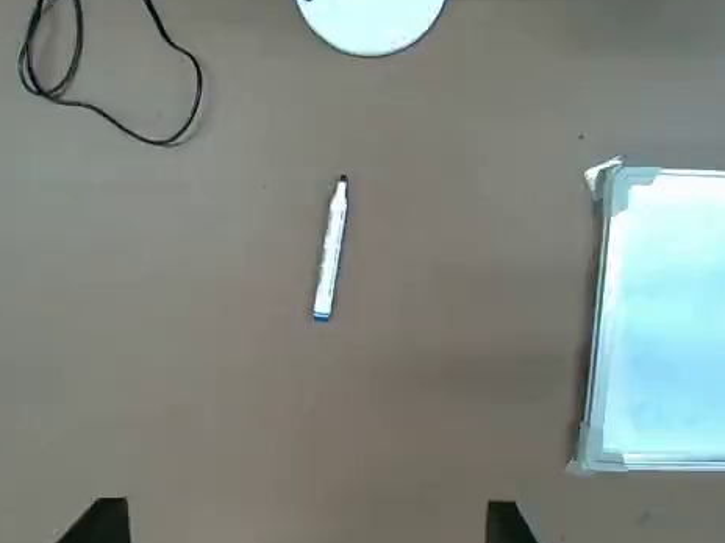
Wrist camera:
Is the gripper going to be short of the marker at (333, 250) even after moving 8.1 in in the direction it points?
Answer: Yes.
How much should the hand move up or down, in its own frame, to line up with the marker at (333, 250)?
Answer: Up by 2.2 in.
